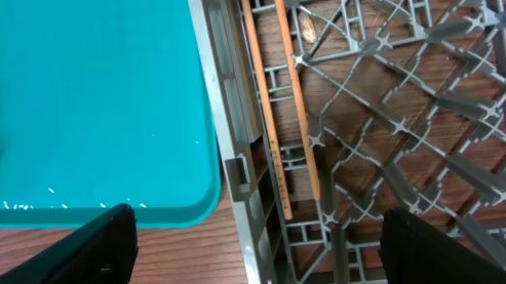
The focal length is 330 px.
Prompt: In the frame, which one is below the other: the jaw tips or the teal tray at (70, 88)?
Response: The jaw tips.

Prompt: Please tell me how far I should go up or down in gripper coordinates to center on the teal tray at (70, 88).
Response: Down: 6.1 centimeters.

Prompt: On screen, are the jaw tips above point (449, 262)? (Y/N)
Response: Y.

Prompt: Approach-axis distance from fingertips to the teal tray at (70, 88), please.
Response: About 24.7 centimeters.

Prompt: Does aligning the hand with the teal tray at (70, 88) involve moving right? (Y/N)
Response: N

